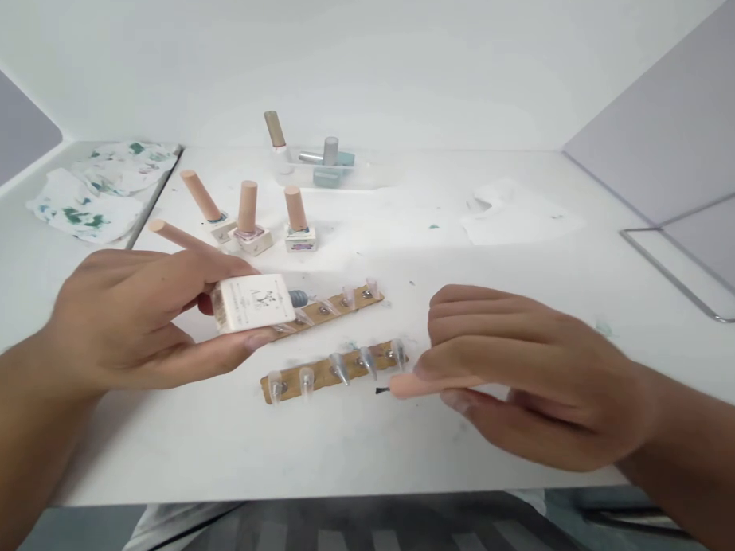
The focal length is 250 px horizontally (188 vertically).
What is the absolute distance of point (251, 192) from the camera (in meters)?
0.183

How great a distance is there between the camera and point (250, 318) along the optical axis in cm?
9.5

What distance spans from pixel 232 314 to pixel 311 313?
0.396ft

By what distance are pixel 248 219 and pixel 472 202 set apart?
0.279 metres

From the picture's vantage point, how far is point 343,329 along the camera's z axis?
219 mm

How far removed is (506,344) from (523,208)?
31.9 cm

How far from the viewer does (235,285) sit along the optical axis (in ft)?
0.320

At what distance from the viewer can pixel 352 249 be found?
27.2cm

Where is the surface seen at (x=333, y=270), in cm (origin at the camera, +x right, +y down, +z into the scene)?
(-3.6, -0.7, 25.1)

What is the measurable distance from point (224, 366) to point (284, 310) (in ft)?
0.123

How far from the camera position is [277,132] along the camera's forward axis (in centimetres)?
28.1

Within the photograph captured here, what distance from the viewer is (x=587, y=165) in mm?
420

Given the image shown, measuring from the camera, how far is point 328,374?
18.6cm

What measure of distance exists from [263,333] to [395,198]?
0.965ft

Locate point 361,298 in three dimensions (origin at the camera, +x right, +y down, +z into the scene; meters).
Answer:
(-0.007, 0.028, 0.229)

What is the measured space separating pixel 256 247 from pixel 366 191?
0.182 m

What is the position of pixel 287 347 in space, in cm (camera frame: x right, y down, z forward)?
(-6.6, 7.9, 19.8)

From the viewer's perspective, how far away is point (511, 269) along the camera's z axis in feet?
0.959
